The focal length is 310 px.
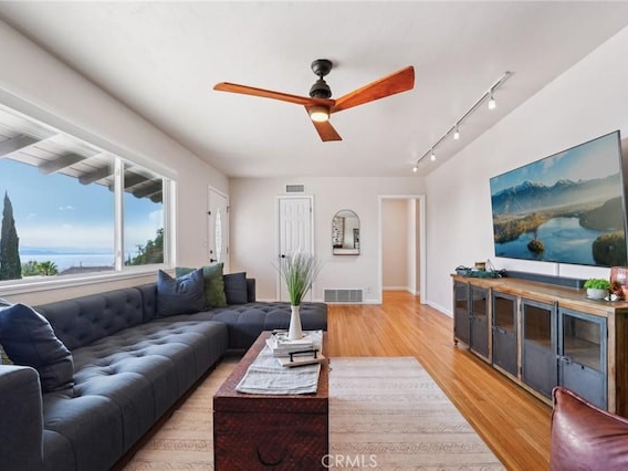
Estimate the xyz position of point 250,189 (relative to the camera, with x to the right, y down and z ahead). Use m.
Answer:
(-1.26, -0.91, 6.28)

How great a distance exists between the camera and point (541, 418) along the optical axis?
2.03 meters

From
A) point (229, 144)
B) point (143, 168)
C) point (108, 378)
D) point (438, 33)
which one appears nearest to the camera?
point (108, 378)

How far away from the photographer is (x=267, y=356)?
1861mm

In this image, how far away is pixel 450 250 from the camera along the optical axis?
16.0ft

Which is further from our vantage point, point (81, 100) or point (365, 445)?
point (81, 100)

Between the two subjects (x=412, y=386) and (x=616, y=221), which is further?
(x=412, y=386)

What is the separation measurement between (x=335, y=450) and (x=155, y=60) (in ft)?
9.18

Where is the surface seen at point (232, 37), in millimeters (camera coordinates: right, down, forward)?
(-514, -1261, 2010)

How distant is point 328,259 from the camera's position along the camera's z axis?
243 inches

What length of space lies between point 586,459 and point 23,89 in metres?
3.08

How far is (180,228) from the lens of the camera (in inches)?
164

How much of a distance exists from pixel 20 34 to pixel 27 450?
2.35 meters

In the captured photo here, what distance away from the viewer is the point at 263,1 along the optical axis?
1720mm

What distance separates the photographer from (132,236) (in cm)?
334

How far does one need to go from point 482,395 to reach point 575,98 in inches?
93.8

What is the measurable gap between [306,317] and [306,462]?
173 cm

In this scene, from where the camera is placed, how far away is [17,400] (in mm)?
1050

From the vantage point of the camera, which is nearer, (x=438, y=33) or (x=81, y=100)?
(x=438, y=33)

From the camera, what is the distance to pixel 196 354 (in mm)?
2286

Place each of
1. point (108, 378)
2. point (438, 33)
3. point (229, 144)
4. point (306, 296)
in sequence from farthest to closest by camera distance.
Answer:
point (306, 296), point (229, 144), point (438, 33), point (108, 378)

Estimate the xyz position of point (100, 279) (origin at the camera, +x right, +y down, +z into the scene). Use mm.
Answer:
(-1829, 373, 2741)

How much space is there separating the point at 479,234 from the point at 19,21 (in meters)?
4.51
